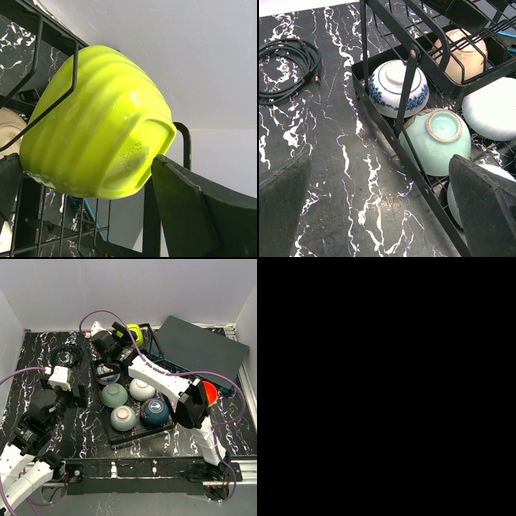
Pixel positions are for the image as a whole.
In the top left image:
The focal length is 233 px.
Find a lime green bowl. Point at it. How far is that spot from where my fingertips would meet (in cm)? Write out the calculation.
Where the fingertips would meet: at (85, 158), depth ≈ 14.9 cm
Lime green bowl: at (100, 123), depth ≈ 11.4 cm
Forward = object depth - fingertip depth = 11.4 - 14.9 = -3.5 cm
Right of the fingertips ≈ 0.9 cm
Down from the fingertips ≈ -2.1 cm
Distance = √(forward² + right² + down²) = √((-3.5)² + 0.9² + (-2.1)²) = 4.2 cm
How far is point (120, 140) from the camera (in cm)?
11.5
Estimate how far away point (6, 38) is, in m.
0.367
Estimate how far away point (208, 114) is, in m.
0.675
